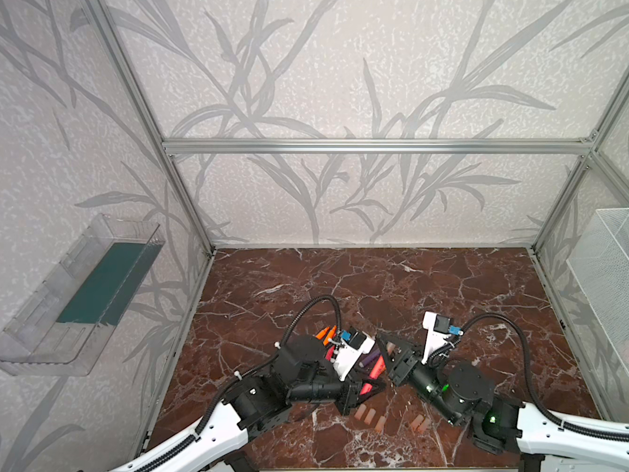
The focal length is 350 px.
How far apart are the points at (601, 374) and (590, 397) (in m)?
0.113
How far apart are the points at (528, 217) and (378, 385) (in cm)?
87.0
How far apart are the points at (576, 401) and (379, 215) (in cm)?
78.2
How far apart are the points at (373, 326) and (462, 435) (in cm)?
37.1
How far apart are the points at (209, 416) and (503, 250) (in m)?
1.088
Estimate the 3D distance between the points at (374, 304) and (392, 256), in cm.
21.4
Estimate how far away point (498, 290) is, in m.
1.120
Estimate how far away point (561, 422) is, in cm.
50.4
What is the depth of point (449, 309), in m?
1.072
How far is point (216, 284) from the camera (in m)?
1.136
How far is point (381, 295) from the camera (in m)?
1.103
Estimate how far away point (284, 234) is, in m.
1.251
